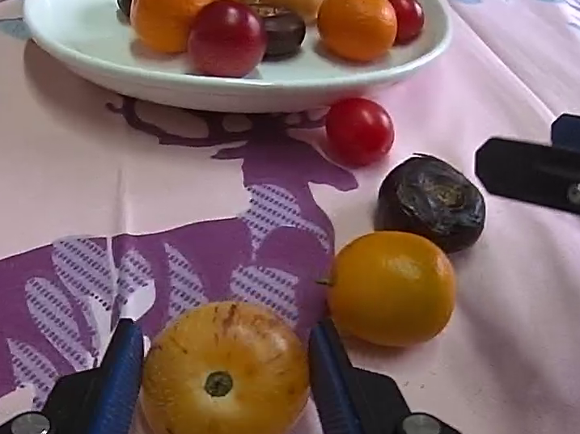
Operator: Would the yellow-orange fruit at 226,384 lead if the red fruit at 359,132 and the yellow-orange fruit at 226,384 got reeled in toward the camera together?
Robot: Yes.
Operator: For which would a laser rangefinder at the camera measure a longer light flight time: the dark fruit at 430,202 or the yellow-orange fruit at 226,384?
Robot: The dark fruit.
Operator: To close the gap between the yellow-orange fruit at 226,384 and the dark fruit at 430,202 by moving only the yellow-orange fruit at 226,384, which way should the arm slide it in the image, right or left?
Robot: Right.
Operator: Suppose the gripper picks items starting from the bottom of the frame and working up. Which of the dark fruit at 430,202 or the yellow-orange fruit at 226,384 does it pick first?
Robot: The yellow-orange fruit.
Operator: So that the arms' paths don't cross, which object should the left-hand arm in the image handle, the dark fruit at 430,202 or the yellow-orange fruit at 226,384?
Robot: The yellow-orange fruit.
